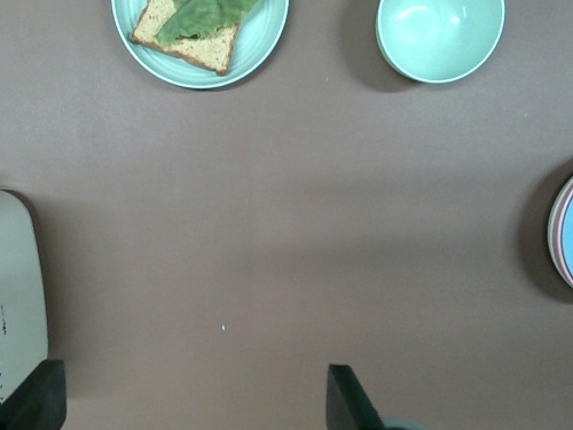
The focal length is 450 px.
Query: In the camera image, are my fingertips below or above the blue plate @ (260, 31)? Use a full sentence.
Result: In the camera image, the fingertips are below the blue plate @ (260, 31).
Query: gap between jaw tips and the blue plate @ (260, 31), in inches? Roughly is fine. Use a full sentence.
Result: The straight-line distance between the gripper tips and the blue plate @ (260, 31) is 18 inches.
